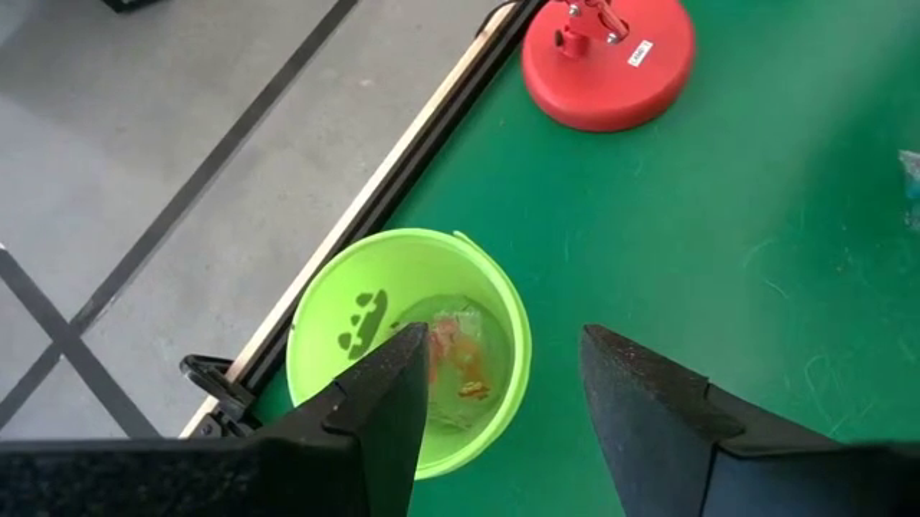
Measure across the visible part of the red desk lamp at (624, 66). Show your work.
Real size ≈ 13.9 cm
Endpoints: (523, 66), (690, 66)
Apparent size = 690 − 523 = 167 px
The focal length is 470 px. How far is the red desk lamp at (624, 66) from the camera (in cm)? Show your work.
Distance = focal length × real size ÷ apparent size = 470 × 13.9 ÷ 167 = 39.1 cm
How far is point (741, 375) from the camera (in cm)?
33.7
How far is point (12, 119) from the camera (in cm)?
180.0
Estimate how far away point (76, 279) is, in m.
1.54
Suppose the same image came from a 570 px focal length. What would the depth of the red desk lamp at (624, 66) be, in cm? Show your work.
Distance = focal length × real size ÷ apparent size = 570 × 13.9 ÷ 167 = 47.4 cm
